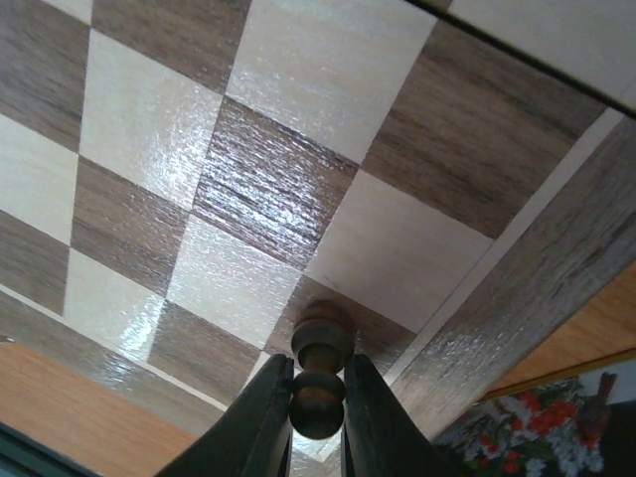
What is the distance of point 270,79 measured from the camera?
7.4cm

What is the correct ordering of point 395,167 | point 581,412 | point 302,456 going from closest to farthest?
point 395,167 < point 581,412 < point 302,456

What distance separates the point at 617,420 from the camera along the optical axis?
0.097 m

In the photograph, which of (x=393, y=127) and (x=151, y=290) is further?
(x=151, y=290)

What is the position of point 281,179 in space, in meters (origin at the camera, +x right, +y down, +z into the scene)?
(-0.008, -0.012, 0.083)

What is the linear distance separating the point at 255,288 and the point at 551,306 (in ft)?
0.219

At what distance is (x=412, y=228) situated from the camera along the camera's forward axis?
3.17 inches

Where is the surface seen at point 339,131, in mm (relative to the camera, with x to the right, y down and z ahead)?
(4, -20, 75)

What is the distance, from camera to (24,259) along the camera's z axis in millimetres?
116

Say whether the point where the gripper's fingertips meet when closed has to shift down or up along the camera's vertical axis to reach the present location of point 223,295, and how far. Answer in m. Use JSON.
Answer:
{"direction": "up", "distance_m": 0.017}

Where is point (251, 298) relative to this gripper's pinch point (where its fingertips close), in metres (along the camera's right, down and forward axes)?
(-0.018, -0.017, 0.004)

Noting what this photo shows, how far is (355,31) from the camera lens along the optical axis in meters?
0.067

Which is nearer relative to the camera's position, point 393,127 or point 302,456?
point 393,127

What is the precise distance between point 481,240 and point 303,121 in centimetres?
4.3

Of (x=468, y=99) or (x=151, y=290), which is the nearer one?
(x=468, y=99)

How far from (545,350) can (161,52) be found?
126 mm

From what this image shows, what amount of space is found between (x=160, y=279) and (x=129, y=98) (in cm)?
4.7

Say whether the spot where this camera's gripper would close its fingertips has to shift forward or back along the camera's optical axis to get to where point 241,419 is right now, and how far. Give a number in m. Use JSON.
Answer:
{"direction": "back", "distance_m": 0.036}

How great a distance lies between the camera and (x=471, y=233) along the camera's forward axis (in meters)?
0.078

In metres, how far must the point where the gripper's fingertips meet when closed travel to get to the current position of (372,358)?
0.013

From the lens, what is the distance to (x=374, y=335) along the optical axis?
9.6 cm

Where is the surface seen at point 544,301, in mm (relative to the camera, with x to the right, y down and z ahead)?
(47, 14, 81)

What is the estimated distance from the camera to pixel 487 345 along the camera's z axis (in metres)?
0.089

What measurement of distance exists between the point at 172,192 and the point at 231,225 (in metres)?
0.016

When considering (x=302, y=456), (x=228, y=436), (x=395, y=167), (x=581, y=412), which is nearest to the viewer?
(x=228, y=436)

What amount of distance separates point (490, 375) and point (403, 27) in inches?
3.08

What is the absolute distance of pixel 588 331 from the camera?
10.8cm
